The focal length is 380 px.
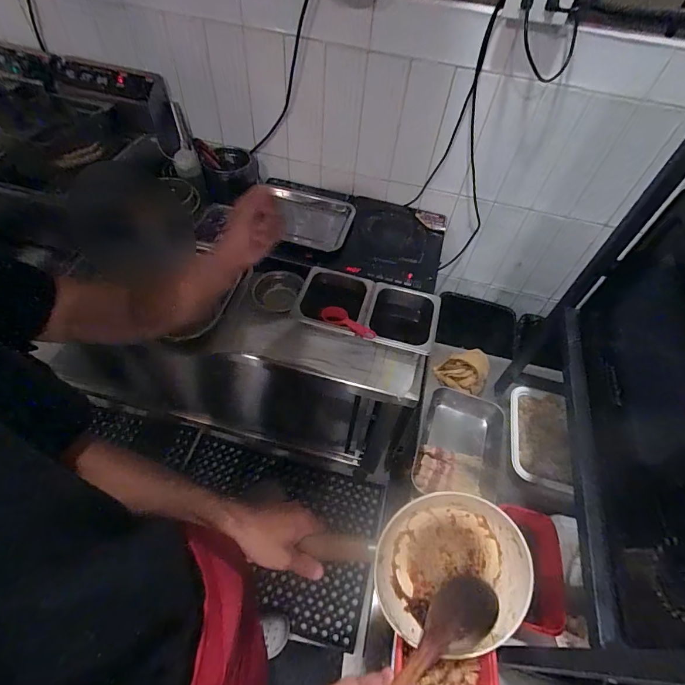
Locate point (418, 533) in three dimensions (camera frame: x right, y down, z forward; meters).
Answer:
(0.107, 0.268, 0.556)

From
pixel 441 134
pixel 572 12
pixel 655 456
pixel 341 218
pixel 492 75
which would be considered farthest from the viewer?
pixel 341 218

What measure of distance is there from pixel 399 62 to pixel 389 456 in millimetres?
1287

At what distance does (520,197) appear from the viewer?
1.052 m

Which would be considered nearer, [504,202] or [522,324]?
[504,202]

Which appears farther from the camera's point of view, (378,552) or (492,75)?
(492,75)

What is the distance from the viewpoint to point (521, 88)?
0.811m

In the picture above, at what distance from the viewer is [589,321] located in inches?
22.80

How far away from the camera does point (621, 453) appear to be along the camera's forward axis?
54.6cm

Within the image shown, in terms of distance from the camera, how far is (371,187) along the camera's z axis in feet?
3.775

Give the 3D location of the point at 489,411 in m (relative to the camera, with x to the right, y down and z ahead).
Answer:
(0.310, 0.142, 0.812)

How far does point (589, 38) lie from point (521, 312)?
2.626 feet

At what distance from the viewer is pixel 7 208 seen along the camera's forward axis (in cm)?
93.0

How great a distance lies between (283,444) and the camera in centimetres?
146.8

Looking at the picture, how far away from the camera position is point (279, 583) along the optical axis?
4.487 feet

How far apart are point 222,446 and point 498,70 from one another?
1.560 m

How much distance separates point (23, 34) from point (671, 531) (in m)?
2.157

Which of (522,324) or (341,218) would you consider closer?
(341,218)

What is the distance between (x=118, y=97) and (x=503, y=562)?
147.2 centimetres

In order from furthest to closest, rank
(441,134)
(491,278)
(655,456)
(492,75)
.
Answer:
(491,278) > (441,134) > (492,75) > (655,456)

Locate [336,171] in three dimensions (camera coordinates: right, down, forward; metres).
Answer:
(-0.018, -0.528, 1.150)

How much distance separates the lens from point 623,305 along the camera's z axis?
1.744ft

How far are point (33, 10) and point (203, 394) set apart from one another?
1.383 metres
